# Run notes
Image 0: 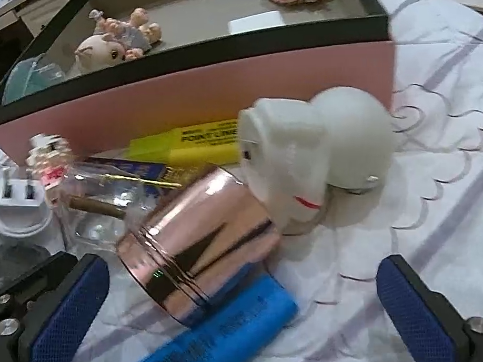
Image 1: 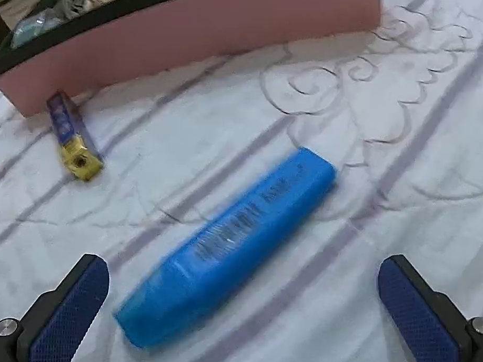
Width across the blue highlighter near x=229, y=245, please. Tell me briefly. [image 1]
The span of the blue highlighter near x=229, y=245 from edge to edge is 25 millimeters.
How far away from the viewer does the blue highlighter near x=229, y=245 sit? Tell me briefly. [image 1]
From the lens, the blue highlighter near x=229, y=245 is about 111 millimeters away.
